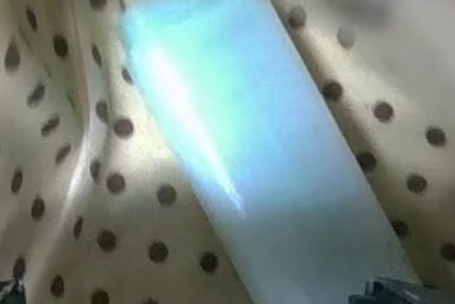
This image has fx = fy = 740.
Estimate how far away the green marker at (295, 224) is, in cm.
12.3
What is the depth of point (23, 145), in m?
0.120
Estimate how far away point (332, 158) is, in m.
0.125
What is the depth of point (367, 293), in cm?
9.9
